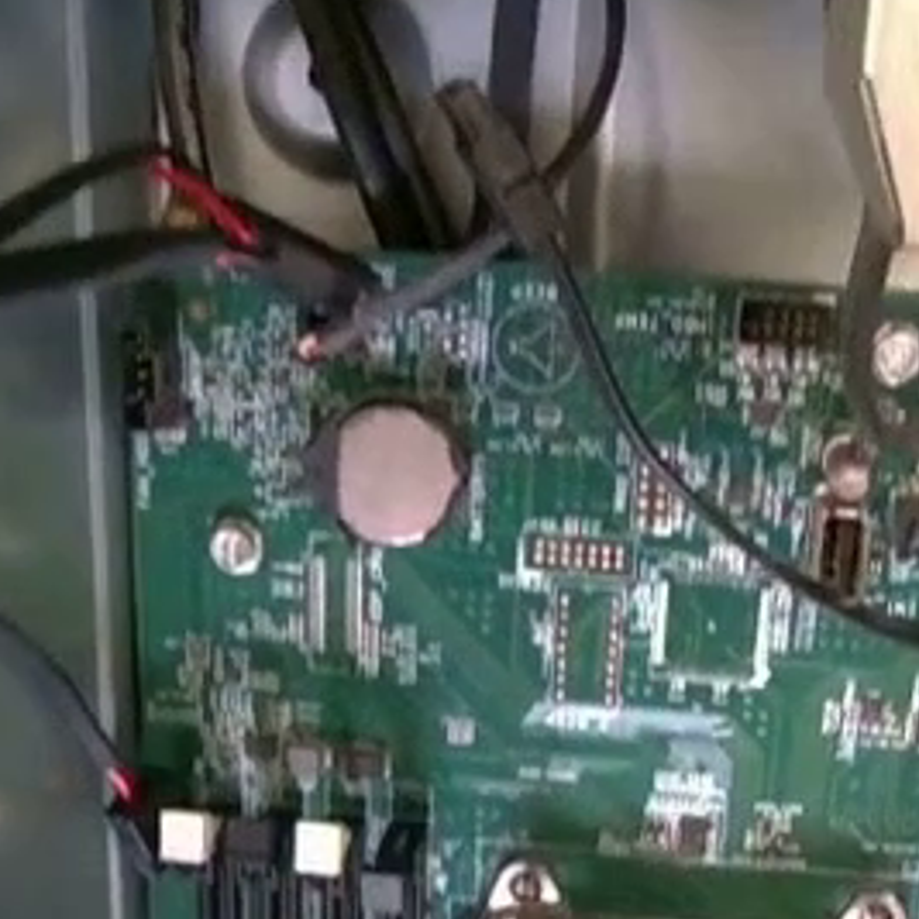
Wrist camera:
Prompt: Can the hand, opened 5 cm, get around the coin battery located at (390, 469)?
Response: yep

